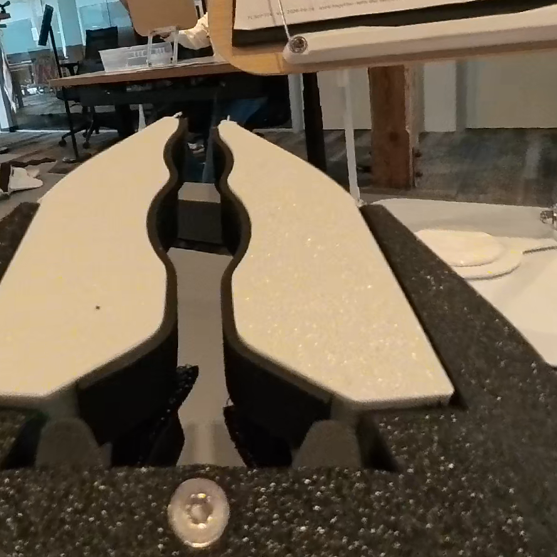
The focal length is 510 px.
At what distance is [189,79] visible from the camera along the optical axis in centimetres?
185.3

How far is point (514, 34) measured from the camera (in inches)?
11.38

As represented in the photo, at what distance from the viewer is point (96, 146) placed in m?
4.14

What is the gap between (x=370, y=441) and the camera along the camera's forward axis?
0.223ft

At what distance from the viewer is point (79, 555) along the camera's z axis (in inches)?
1.97

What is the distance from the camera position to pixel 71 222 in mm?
85

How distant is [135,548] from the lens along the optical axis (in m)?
0.05

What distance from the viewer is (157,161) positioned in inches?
3.97
